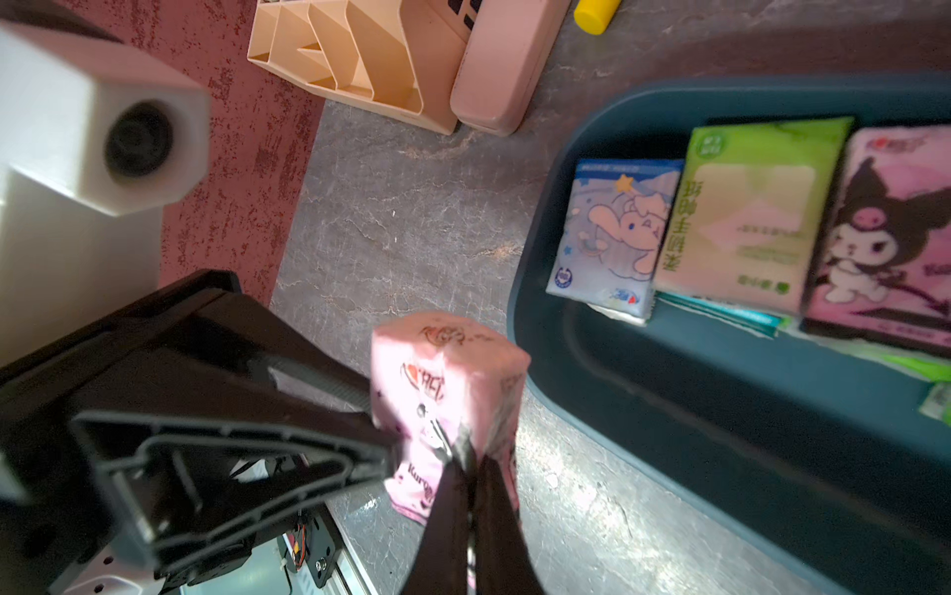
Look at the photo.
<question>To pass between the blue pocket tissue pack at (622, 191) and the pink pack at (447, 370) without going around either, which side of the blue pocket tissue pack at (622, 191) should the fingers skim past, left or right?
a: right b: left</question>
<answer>b</answer>
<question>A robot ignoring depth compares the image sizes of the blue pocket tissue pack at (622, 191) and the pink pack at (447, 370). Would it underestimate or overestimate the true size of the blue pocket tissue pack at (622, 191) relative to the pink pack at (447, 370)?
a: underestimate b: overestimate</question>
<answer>a</answer>
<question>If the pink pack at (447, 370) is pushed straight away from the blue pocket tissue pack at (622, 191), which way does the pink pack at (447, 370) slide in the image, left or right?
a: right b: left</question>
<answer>b</answer>
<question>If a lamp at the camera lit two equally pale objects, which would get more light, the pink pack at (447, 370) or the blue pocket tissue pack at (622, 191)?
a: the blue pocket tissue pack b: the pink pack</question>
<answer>b</answer>
